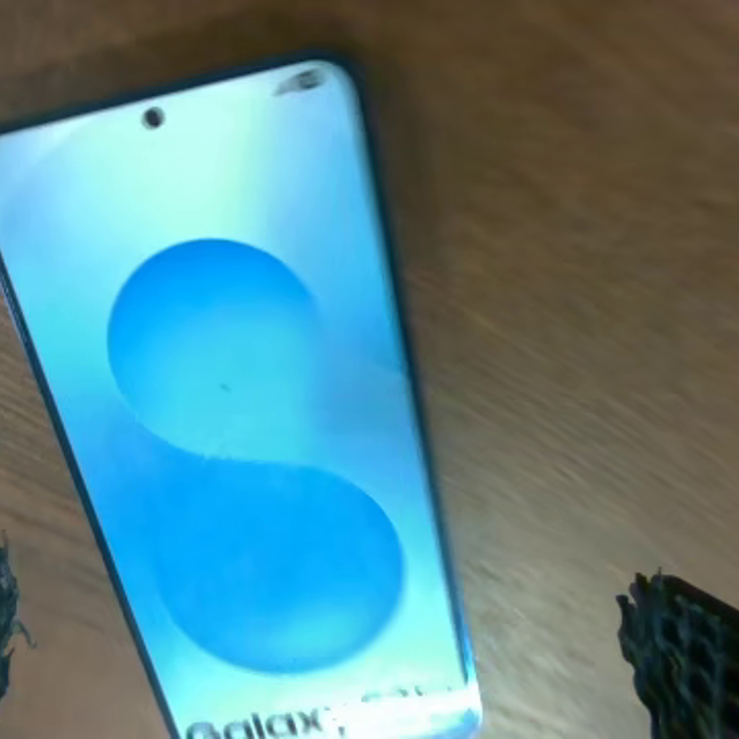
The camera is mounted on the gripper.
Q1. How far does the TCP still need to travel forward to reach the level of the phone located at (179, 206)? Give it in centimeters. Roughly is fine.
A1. 6 cm

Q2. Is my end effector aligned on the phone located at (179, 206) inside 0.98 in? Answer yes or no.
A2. No

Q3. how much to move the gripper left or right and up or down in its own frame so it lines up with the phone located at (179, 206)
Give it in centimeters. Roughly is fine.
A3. Left by 3 cm; up by 4 cm

